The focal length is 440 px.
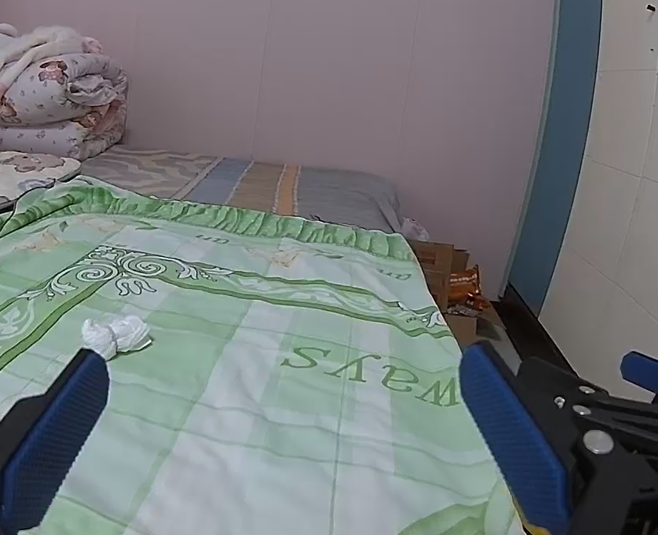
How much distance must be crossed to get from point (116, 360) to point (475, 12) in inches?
70.57

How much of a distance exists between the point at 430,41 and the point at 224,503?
69.34 inches

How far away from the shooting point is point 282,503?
1.041 ft

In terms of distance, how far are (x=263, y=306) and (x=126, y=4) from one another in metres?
1.72

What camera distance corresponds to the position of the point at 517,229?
6.128ft

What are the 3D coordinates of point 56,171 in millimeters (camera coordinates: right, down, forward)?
(-758, -259, 1038)

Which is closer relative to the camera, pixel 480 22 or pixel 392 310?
pixel 392 310

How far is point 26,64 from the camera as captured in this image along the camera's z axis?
3.832ft

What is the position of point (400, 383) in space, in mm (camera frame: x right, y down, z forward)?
(88, 142, 520)

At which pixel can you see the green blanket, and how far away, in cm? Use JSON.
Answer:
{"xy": [254, 385], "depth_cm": 46.4}

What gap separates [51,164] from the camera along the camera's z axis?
107.0 cm

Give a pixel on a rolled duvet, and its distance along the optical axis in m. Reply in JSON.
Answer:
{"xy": [47, 99], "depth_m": 1.179}

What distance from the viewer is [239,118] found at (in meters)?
1.75

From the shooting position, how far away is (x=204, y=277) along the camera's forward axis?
704mm

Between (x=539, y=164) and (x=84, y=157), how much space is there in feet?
6.05

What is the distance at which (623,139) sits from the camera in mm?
1088

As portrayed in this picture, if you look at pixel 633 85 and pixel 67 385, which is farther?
pixel 633 85

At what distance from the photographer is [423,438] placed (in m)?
0.43

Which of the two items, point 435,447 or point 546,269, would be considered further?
point 546,269
